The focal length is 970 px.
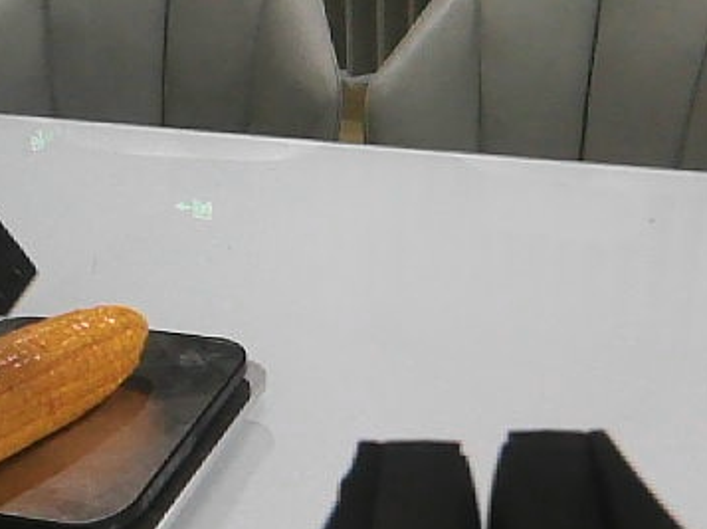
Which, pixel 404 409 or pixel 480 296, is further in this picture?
pixel 480 296

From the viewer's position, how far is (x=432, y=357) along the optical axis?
0.543 m

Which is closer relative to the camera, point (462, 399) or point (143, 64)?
point (462, 399)

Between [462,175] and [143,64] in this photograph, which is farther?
[143,64]

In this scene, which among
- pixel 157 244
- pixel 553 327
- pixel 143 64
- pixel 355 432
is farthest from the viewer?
pixel 143 64

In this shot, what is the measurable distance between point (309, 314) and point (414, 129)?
1.812 feet

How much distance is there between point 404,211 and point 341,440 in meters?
0.311

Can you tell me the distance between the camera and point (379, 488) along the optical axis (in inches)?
4.06

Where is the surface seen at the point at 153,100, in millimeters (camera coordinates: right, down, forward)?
(-250, -207, 1262)

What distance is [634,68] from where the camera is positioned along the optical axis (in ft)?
3.583

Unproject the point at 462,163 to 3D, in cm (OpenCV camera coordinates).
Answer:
(9.6, -9.0, 85.6)

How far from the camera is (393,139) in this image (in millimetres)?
1101

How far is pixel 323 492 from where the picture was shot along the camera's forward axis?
1.417 feet

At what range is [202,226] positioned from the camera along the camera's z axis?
0.725m

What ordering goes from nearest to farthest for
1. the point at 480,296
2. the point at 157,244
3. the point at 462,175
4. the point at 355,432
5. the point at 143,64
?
the point at 355,432 < the point at 480,296 < the point at 157,244 < the point at 462,175 < the point at 143,64

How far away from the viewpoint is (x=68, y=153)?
34.98 inches

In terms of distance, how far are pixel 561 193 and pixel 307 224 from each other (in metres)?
0.214

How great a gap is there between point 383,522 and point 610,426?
40.5 cm

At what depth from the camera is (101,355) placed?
1.373 feet

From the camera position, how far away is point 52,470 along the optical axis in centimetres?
39.2

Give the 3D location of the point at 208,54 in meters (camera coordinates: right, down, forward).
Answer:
(-0.175, -0.257, 1.217)

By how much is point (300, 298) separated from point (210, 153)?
0.310 metres

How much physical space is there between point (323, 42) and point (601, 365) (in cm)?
69.5
